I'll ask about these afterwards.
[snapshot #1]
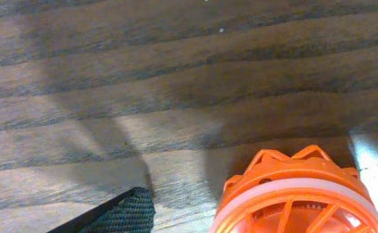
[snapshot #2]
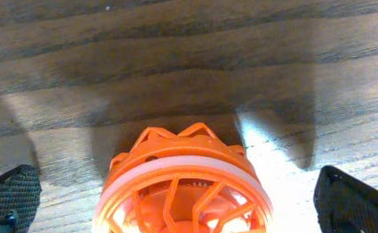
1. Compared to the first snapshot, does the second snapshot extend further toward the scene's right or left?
Right.
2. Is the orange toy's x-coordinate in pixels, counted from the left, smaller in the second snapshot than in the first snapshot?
Yes.
